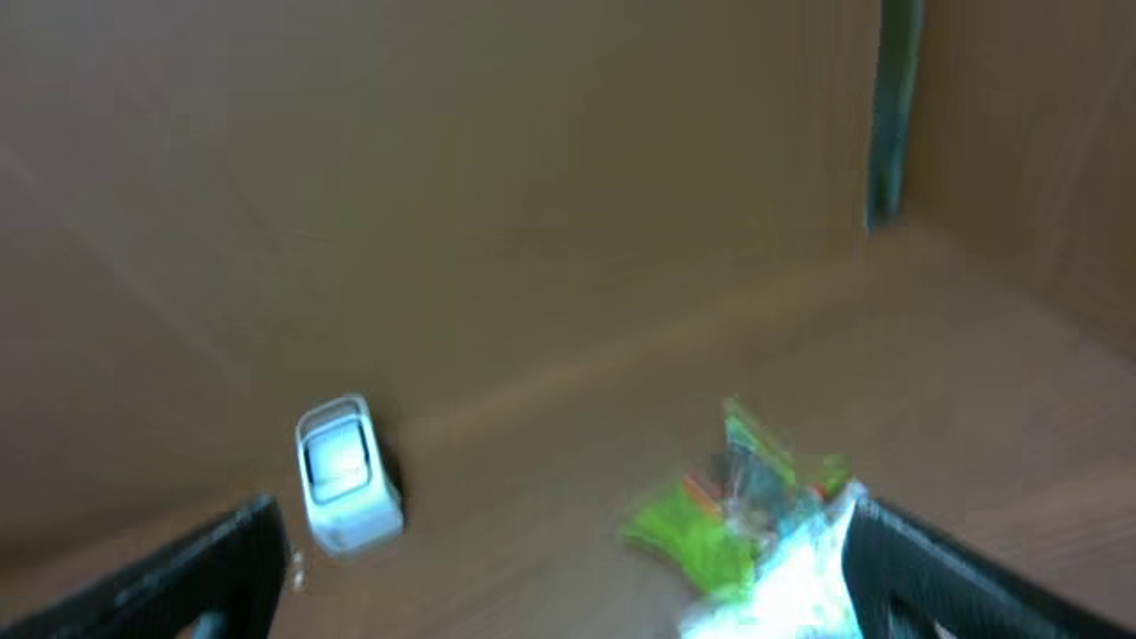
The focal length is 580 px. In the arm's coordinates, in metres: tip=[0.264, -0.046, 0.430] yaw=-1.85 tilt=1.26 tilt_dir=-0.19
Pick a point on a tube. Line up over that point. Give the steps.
Tube: pixel (781, 577)
Where the gripper would land: below the picture
Gap right in the picture ≈ 0.064 m
Gap up in the picture ≈ 0.144 m
Picture right, in the arm's axes = (cos(yaw), sin(yaw)) = (cos(-1.85), sin(-1.85)) = (-0.276, -0.961)
Picture up, in the arm's axes = (-sin(yaw), cos(yaw)) = (0.961, -0.276)
Move = gap right * picture right + gap up * picture up = 0.064 * (-0.276, -0.961) + 0.144 * (0.961, -0.276) = (0.121, -0.101) m
New position = tip + move = (0.264, -0.046) + (0.121, -0.101) = (0.385, -0.147) m
Distance to move = sqrt(0.121^2 + (-0.101)^2) = 0.158 m
Lined up to begin with (within 0.02 m)? 0.158 >= 0.02, so no
